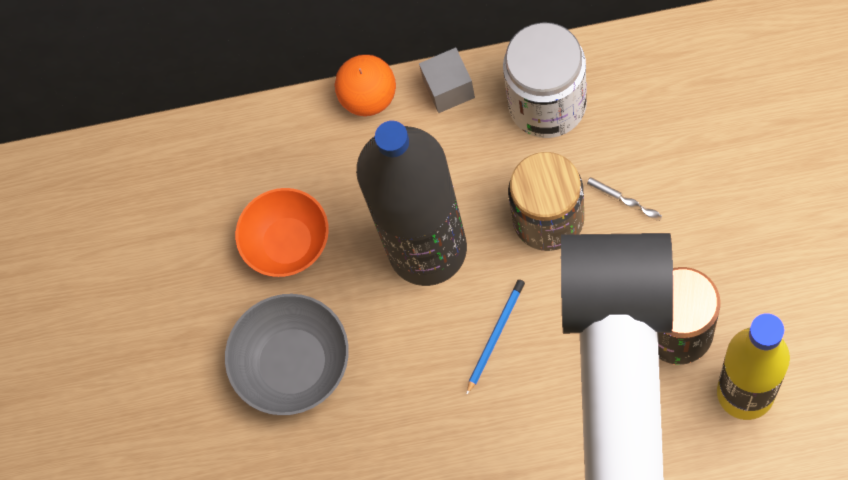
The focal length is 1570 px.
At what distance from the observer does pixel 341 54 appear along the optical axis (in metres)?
2.31

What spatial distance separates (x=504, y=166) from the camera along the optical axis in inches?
68.71

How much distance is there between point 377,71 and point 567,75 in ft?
0.73

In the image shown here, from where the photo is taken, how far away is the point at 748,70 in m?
1.75

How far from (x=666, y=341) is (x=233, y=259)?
49.3cm

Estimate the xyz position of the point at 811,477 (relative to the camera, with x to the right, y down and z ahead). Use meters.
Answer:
(0.394, 0.242, 1.594)

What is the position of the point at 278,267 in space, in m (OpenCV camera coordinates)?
(-0.160, 0.030, 1.724)

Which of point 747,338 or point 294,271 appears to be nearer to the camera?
point 747,338

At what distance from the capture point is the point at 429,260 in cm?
163.1

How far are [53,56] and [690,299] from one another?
1.05 metres

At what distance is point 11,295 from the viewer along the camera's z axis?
69.21 inches

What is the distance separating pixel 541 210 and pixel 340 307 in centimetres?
25.6

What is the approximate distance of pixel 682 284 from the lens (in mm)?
1563

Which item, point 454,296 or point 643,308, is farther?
point 454,296

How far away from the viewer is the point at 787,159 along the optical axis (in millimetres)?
1712

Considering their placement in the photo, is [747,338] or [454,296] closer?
[747,338]

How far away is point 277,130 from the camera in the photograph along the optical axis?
5.875 ft
